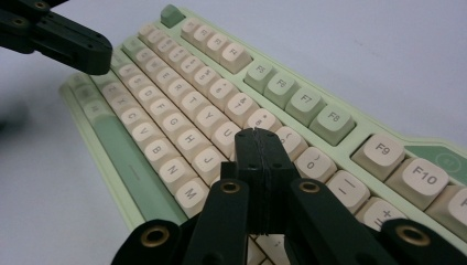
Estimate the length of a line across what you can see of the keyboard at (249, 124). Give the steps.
Physical size ≈ 23.0 cm
Endpoints: (71, 111), (403, 136)
Apparent size = sqrt((403 - 71)^2 + (136 - 111)^2) = 333 px
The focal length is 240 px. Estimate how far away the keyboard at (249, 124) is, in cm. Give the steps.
Distance = focal length * physical size / apparent size = 240 * 23.0 / 333 = 16.6 cm
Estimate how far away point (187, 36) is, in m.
0.20
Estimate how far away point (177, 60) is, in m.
0.19
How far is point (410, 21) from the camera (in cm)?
21.6
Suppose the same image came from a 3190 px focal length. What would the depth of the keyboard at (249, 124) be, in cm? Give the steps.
Distance = focal length * physical size / apparent size = 3190 * 23.0 / 333 = 220.3 cm
